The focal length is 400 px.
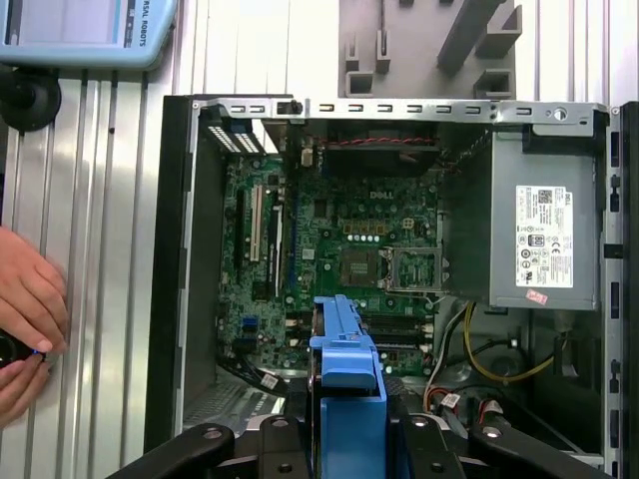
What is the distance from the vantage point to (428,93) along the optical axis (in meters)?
0.467

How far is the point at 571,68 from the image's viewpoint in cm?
46.5

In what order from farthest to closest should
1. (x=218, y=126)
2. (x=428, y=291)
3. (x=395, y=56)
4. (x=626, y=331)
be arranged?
(x=395, y=56) → (x=428, y=291) → (x=218, y=126) → (x=626, y=331)

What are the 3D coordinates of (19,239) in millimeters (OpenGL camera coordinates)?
(-362, 6, -477)

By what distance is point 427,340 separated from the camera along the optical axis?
1.401 ft

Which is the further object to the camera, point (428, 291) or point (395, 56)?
point (395, 56)

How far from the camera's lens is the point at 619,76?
0.461 m

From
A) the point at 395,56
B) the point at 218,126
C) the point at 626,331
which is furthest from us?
the point at 395,56

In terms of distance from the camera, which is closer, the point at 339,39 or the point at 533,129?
the point at 533,129

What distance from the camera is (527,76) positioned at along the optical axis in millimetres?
468

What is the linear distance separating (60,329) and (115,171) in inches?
8.04

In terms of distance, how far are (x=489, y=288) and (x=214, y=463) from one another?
0.255 metres

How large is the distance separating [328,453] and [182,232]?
224mm

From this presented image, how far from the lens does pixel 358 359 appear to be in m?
0.136

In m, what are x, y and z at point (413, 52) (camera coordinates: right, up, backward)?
(0.116, 0.229, -0.470)

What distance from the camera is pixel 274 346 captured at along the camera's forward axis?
0.447m

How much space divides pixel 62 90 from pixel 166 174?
1.063ft

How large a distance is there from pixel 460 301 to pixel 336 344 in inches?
13.36

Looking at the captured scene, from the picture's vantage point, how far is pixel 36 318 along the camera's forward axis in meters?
0.446

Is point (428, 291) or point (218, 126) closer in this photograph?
point (218, 126)

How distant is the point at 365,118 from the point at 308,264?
200 millimetres

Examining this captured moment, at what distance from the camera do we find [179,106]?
309 millimetres

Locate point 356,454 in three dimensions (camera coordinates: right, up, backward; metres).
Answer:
(0.013, -0.067, -0.125)
